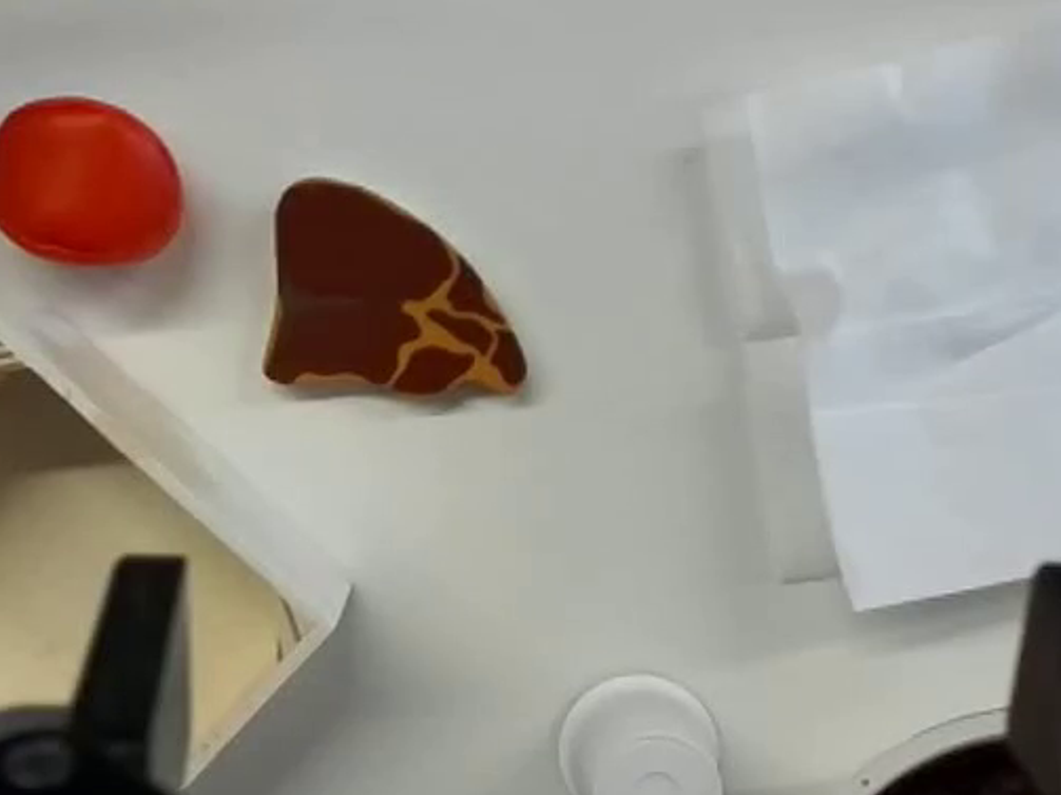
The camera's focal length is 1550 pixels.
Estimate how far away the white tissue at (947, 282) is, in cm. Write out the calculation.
Actual size ≈ 16.1 cm
Edge pixels: (913, 60), (993, 583)
Size in pixels = √((993 − 913)² + (583 − 60)²) = 529 px
Distance = focal length × actual size / size in pixels = 1550 × 16.1 / 529 = 47.2 cm
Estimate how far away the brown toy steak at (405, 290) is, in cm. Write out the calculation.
Actual size ≈ 6.6 cm
Edge pixels: (277, 280), (491, 297)
Size in pixels = √((491 − 277)² + (297 − 280)²) = 215 px
Distance = focal length × actual size / size in pixels = 1550 × 6.6 / 215 = 47.6 cm
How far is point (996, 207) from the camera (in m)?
0.463
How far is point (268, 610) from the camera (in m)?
0.492
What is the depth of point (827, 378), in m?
0.475
